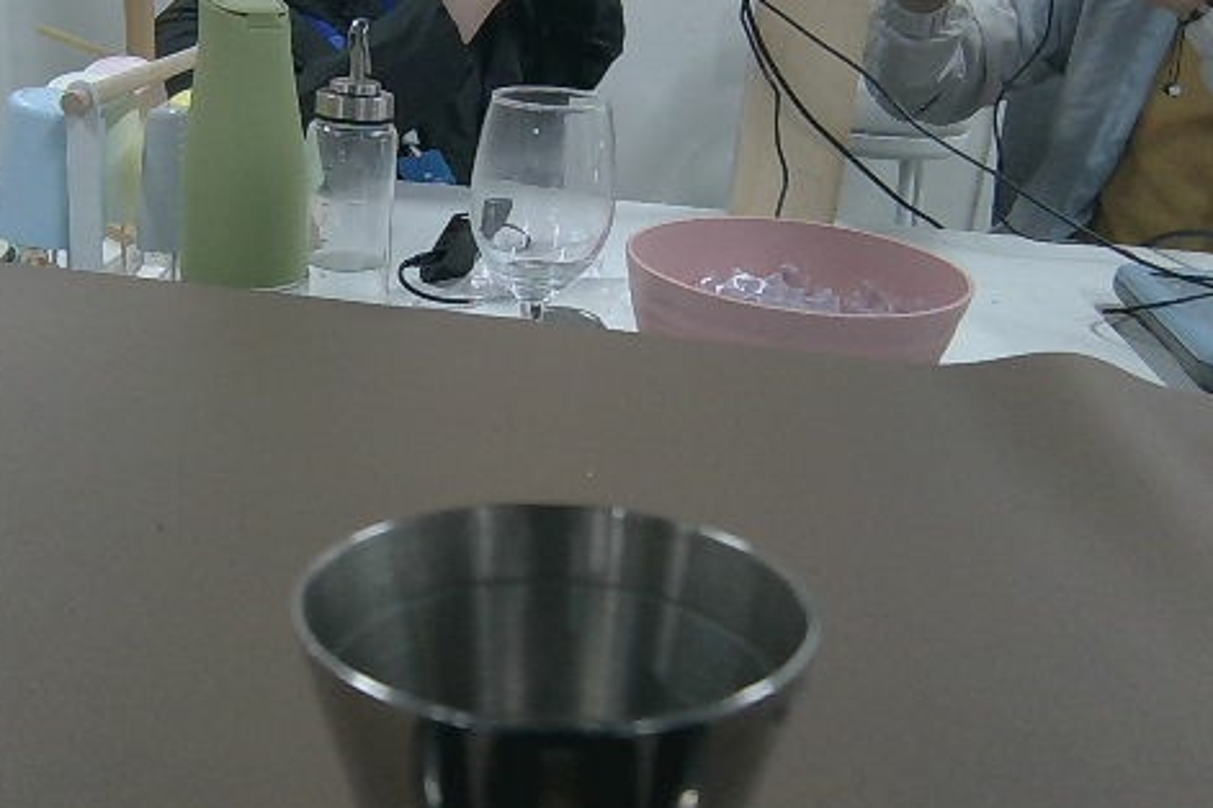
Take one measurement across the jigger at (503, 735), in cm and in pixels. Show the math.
Real span ≈ 5.7 cm
Edges: (333, 735), (771, 735)
Apparent span = 771 − 333 = 438 px
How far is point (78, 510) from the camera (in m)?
0.38
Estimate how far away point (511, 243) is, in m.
0.62
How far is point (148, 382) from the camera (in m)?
0.48
